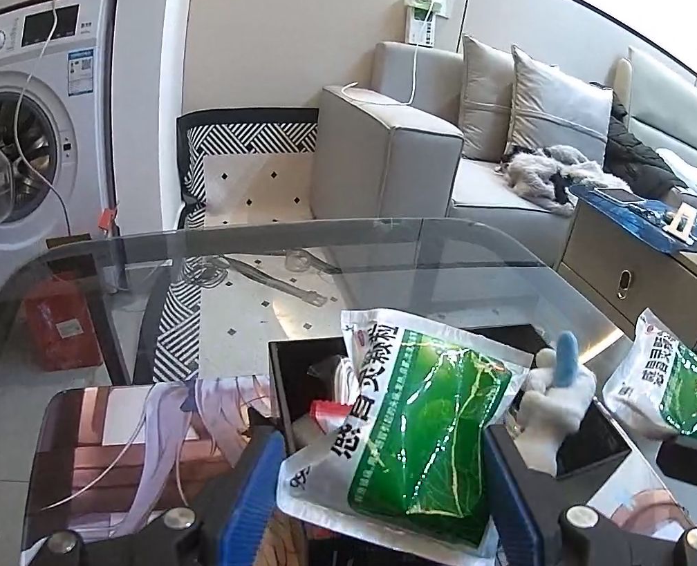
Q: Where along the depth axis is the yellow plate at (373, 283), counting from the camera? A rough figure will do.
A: I can't answer that: there isn't a yellow plate in the photo.
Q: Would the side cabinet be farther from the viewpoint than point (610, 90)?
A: no
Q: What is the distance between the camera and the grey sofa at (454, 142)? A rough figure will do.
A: ~90 cm
